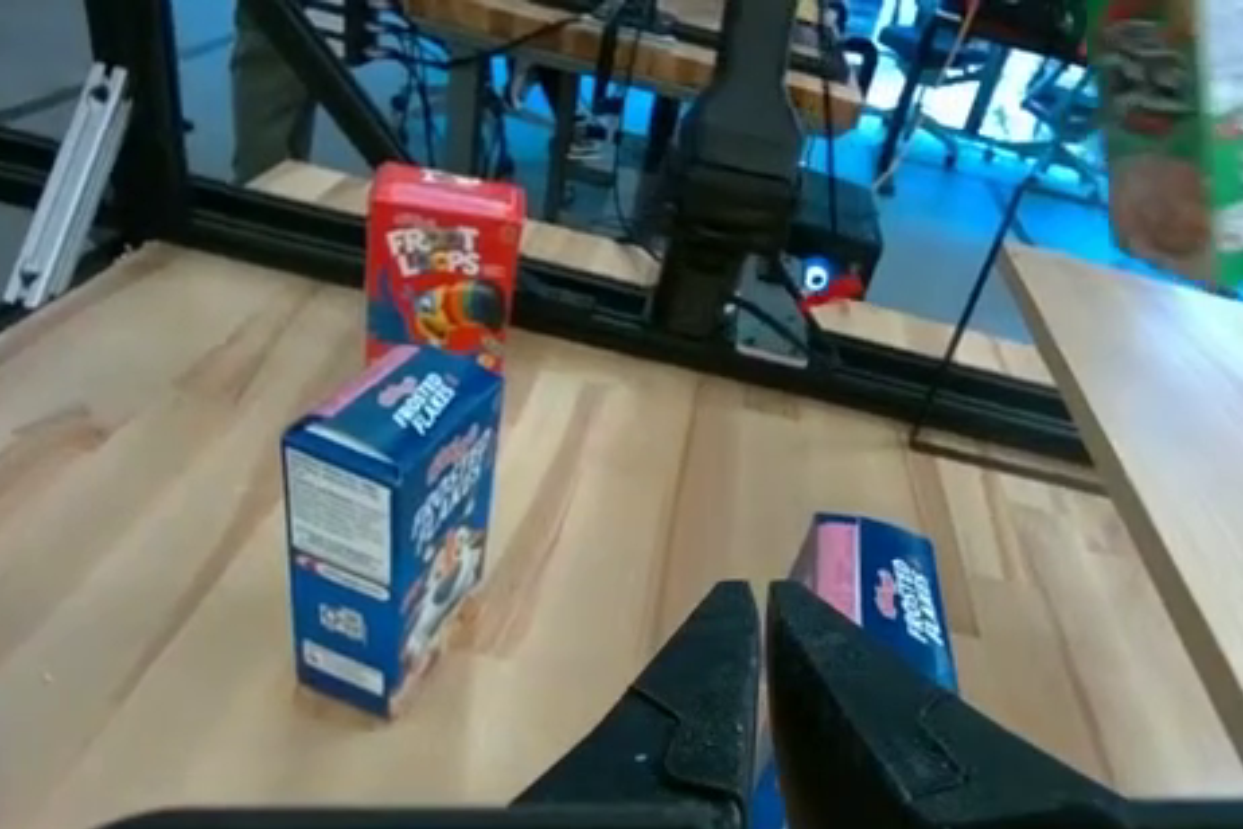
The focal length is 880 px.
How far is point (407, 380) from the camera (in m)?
0.29
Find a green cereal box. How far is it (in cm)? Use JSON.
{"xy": [1222, 119], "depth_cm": 27.3}
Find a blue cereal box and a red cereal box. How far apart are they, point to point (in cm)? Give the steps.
Blue cereal box: at (391, 448), depth ≈ 26.5 cm
Red cereal box: at (445, 219), depth ≈ 43.2 cm
Difference across the image ≈ 12.3 cm
Depth difference = 43.2 - 26.5 = 16.7 cm
Straight-line distance = sqrt(difference across the image^2 + depth difference^2) = sqrt(12.3^2 + 16.7^2) = 20.7 cm
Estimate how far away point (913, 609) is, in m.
0.26
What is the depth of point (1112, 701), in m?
0.43
